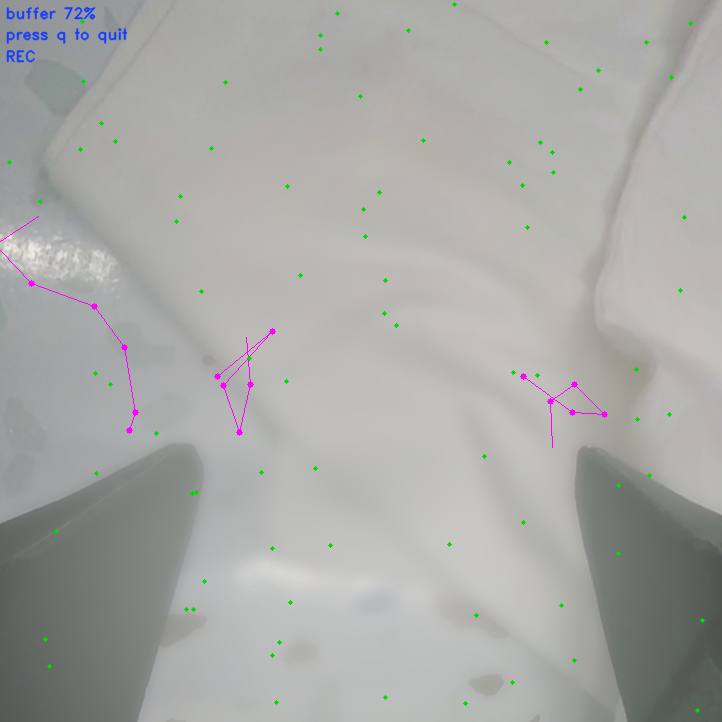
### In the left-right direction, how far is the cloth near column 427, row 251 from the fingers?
1.1 centimeters right, more or less.

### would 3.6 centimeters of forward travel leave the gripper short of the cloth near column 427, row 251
Yes.

